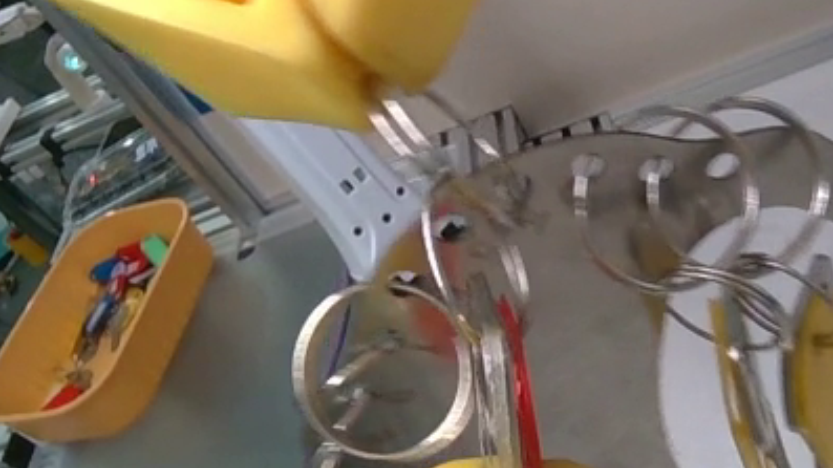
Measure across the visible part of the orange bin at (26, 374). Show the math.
Physical size ≈ 24.9 cm
Edge pixels: (38, 437), (180, 202)
Size in pixels = √((180 − 38)² + (437 − 202)²) = 275 px
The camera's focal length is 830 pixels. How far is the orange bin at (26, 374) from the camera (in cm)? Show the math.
Distance from the camera = focal length × physical size / size in pixels = 830 × 24.9 / 275 = 75.2 cm
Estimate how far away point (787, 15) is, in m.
0.791
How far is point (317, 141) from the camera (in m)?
0.458
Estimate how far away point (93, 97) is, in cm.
120.4
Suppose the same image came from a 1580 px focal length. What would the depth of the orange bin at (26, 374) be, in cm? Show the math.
Distance from the camera = focal length × physical size / size in pixels = 1580 × 24.9 / 275 = 143.1 cm
